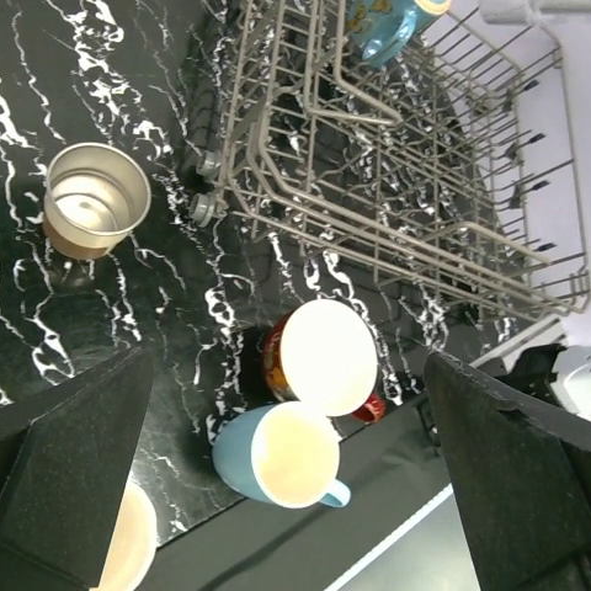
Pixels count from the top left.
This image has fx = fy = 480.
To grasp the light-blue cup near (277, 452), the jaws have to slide left.
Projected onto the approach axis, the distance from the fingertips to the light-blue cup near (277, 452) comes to 88 millimeters.
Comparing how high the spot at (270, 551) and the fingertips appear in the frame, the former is lower.
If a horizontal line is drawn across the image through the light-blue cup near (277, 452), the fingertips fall above it.
